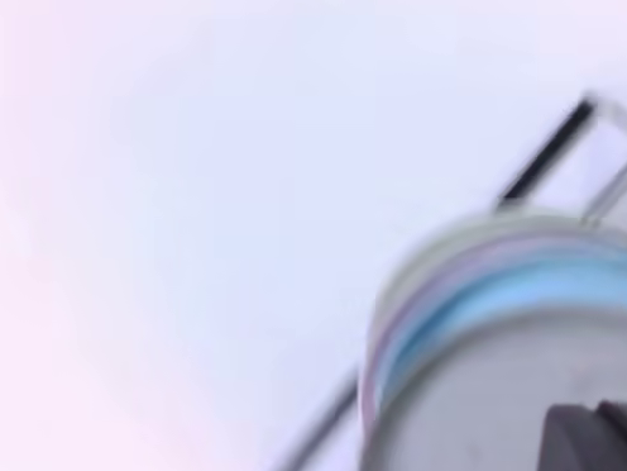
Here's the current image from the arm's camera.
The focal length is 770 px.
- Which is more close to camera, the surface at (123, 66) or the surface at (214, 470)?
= surface at (123, 66)
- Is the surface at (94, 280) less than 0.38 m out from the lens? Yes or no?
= No.
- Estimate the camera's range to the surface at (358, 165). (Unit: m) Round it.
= 0.61
